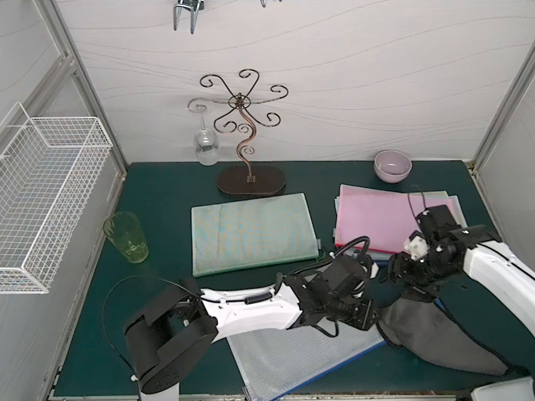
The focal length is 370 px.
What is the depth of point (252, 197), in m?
1.17
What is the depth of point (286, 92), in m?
0.96
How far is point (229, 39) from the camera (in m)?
0.94
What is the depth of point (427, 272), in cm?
72.4
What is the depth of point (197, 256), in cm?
101.8
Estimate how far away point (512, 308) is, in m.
0.53
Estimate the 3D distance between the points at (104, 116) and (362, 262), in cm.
85.6
